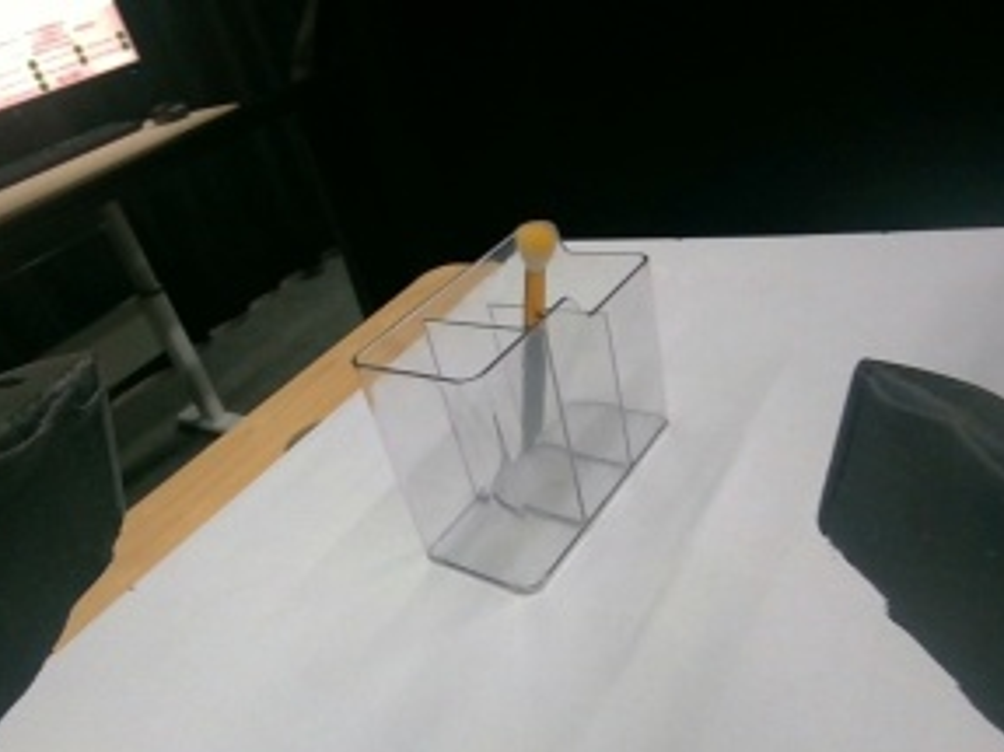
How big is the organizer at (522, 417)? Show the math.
Actual size ≈ 12.3 cm
Edge pixels: (479, 262), (584, 525)
Size in the image = √((584 - 479)² + (525 - 262)²) = 283 px
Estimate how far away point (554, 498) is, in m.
0.301
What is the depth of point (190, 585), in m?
0.370
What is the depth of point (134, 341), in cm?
179.4
